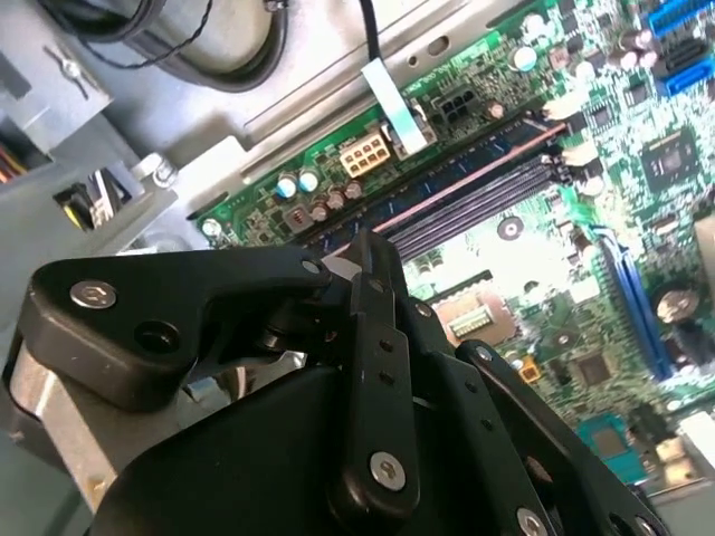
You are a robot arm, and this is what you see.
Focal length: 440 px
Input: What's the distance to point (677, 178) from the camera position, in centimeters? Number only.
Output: 19.3
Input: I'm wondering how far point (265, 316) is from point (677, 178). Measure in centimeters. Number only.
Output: 19.3
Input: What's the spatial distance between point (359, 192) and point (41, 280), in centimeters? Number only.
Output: 13.1
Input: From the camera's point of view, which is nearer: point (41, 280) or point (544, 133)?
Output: point (41, 280)
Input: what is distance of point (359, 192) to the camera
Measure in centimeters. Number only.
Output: 18.4
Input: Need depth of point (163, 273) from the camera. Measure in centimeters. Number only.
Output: 8.2
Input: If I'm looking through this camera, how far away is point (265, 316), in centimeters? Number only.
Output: 10.5
